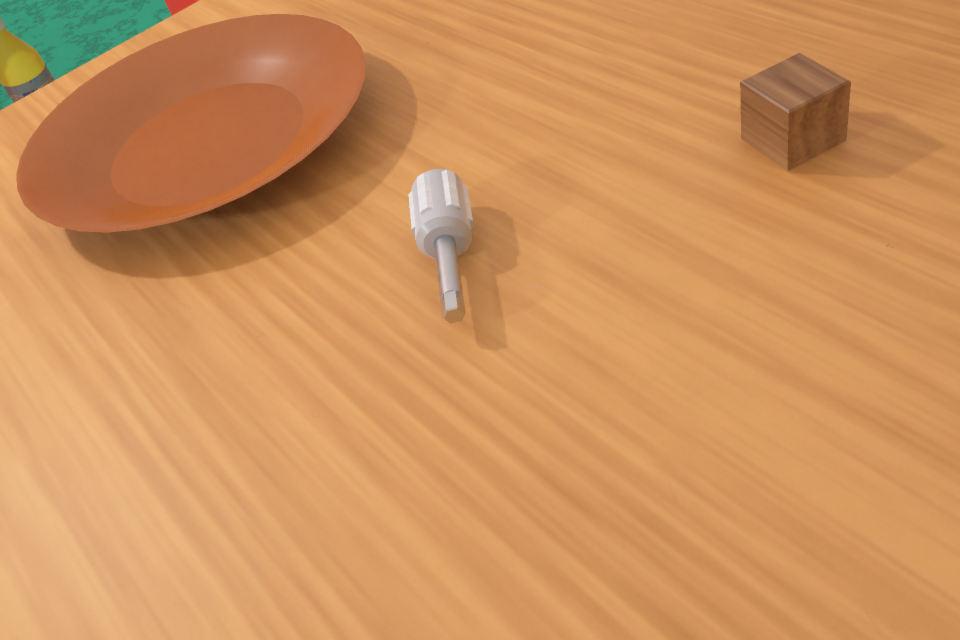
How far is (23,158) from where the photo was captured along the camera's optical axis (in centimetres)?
50.5

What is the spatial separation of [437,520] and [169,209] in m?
0.245

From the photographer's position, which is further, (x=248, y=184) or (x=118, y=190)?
(x=118, y=190)

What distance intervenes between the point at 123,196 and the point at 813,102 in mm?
348

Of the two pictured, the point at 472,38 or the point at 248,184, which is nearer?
the point at 248,184

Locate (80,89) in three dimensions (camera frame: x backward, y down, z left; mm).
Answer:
(-548, -136, 236)

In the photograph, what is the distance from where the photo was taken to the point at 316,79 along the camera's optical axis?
1.722 ft

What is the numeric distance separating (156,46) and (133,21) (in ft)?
6.405

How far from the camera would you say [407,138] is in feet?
1.580

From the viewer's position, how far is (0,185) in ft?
1.770

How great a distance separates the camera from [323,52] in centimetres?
53.0

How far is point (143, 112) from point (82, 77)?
99 millimetres

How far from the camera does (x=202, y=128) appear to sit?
0.526 metres

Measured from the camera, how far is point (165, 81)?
0.560 meters

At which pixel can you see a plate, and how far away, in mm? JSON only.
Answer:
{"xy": [191, 123], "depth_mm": 533}

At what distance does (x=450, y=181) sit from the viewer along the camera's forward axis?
408 millimetres

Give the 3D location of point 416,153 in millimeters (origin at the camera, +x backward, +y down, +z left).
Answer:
(-471, -85, 32)

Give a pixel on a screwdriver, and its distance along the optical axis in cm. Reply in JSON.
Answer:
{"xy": [443, 232], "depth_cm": 39.3}
